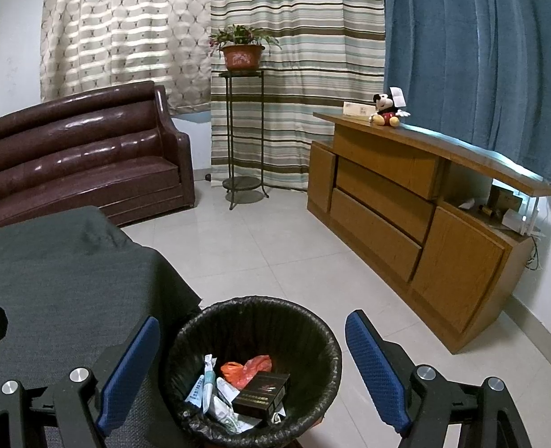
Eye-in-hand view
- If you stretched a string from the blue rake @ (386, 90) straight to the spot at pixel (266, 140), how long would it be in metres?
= blue rake not found
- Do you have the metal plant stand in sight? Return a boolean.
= true
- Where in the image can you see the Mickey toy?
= (384, 111)
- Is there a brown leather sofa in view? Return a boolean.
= true
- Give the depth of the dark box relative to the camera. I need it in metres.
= 0.32
